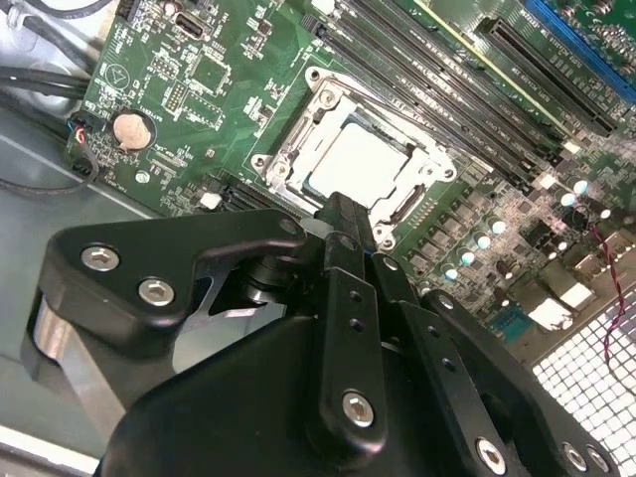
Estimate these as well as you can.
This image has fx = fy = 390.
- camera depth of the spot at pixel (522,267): 262 mm
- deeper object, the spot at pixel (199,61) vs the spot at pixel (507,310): The spot at pixel (507,310)
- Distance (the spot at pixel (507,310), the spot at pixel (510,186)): 95 mm
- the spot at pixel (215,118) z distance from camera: 218 mm
